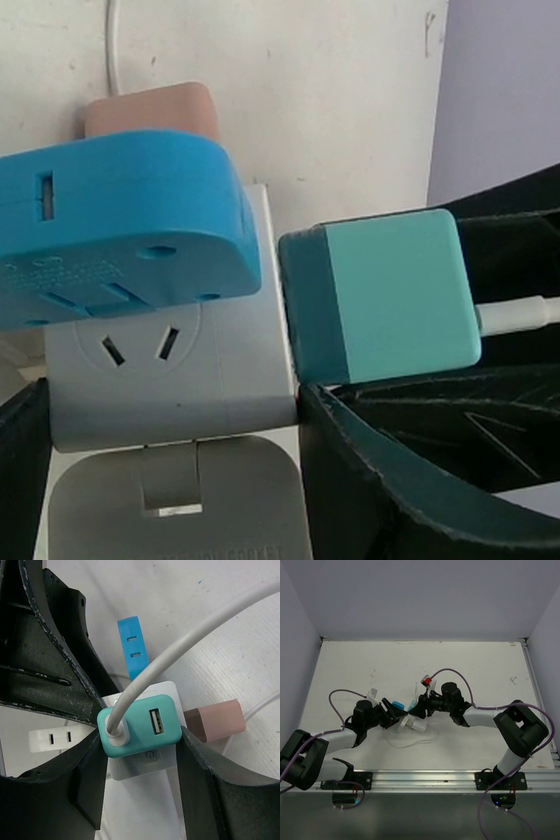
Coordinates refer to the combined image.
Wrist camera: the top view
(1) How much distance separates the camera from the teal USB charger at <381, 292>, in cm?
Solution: 15.2
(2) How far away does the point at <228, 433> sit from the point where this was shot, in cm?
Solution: 14.0
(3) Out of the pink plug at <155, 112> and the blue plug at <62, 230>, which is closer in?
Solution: blue plug
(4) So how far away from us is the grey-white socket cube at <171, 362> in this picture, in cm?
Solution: 13.7
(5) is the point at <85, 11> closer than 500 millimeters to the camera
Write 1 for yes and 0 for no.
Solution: 1
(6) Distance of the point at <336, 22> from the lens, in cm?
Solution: 39.1
